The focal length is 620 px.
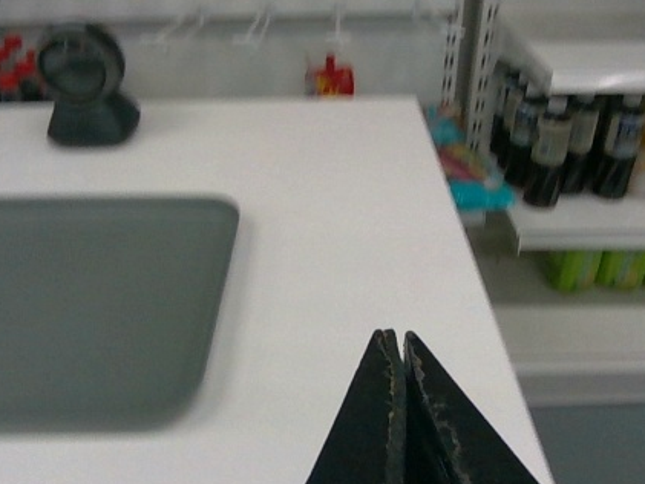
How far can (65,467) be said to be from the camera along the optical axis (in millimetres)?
366

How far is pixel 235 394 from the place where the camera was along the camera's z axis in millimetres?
403

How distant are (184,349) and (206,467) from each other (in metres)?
0.094

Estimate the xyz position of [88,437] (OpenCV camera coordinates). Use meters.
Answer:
(-0.141, 0.118, 0.381)

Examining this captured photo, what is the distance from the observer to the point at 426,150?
0.676 m

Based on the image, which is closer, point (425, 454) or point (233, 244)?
point (425, 454)

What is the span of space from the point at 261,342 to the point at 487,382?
0.515ft

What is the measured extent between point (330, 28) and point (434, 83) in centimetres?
24.2

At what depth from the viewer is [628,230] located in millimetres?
1085

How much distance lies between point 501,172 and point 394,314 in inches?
32.32

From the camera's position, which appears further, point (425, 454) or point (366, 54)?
point (366, 54)

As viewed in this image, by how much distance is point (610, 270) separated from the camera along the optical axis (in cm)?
125.3

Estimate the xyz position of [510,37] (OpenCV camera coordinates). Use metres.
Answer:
(0.333, -0.363, 1.063)

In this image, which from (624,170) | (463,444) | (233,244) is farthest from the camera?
(624,170)

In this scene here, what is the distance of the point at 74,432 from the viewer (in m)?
0.383

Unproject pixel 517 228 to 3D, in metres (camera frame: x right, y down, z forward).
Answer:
(0.343, -0.024, 1.077)

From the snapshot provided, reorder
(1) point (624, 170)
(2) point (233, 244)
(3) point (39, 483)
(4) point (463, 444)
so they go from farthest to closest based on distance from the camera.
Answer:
(1) point (624, 170), (2) point (233, 244), (3) point (39, 483), (4) point (463, 444)

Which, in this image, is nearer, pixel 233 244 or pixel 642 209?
pixel 233 244

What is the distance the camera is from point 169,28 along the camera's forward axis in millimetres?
1170

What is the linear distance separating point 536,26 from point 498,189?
0.316 m

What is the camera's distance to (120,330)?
0.449m

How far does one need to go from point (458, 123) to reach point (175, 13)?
2.001 feet

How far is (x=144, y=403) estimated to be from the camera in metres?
0.396
